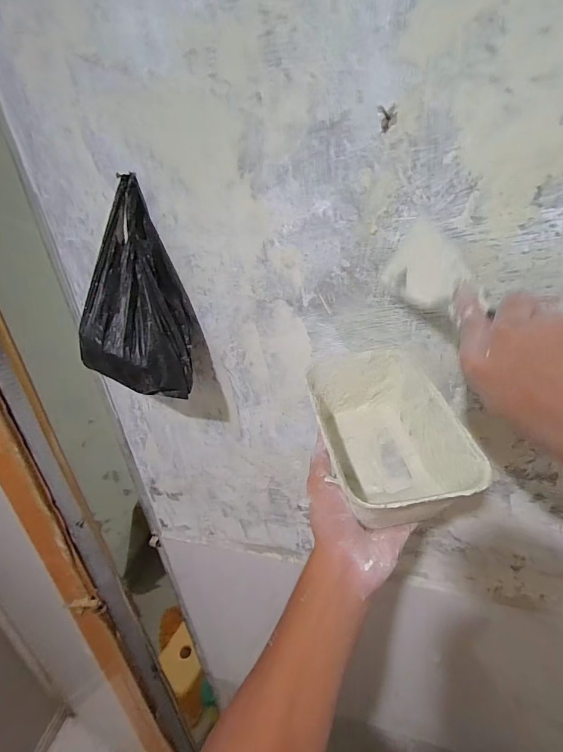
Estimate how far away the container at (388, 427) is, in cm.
36.0
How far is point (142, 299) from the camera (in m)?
0.399
